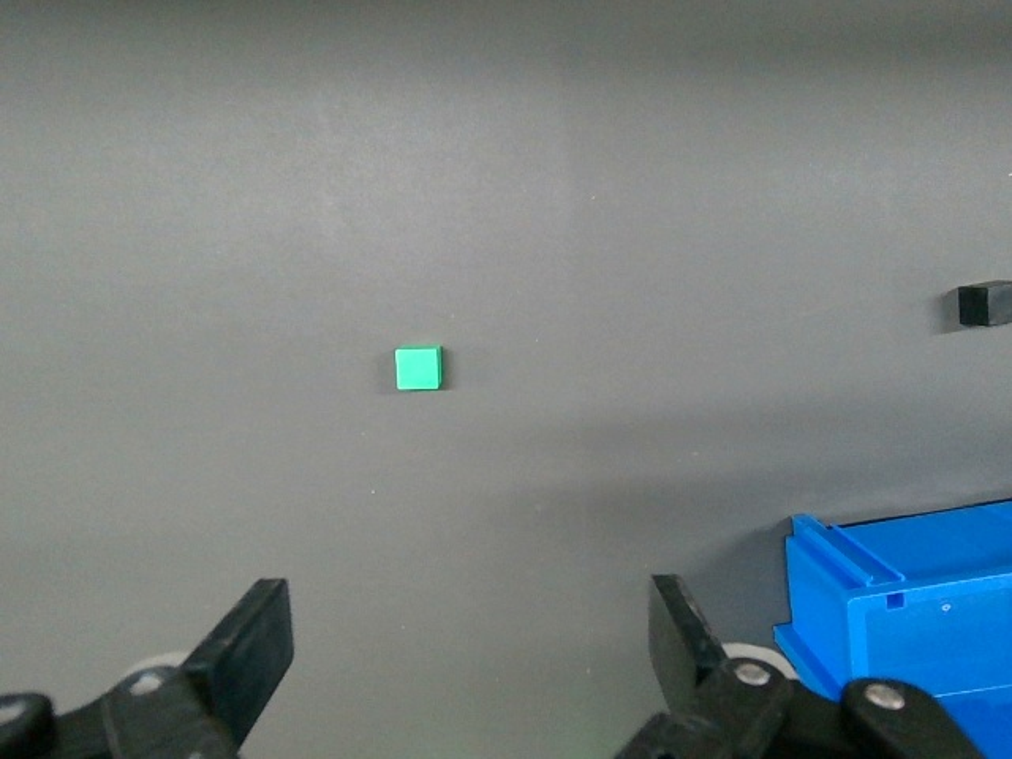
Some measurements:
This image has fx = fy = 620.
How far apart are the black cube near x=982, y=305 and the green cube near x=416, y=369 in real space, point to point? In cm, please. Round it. 52 cm.
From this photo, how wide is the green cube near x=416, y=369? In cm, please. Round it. 4 cm.
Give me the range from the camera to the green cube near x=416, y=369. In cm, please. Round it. 56 cm.
